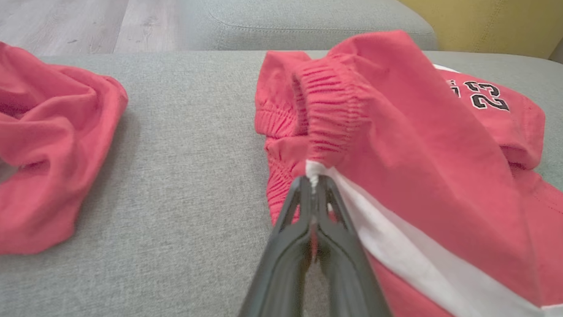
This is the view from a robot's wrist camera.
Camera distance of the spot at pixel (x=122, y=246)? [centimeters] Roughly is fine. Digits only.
16

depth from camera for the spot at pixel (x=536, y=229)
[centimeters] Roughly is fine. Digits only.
18

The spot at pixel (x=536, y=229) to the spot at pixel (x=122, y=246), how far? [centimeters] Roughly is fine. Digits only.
25

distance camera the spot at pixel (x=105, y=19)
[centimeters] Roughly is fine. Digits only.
136

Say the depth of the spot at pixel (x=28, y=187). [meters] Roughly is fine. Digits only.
0.15

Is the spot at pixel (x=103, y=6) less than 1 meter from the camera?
No

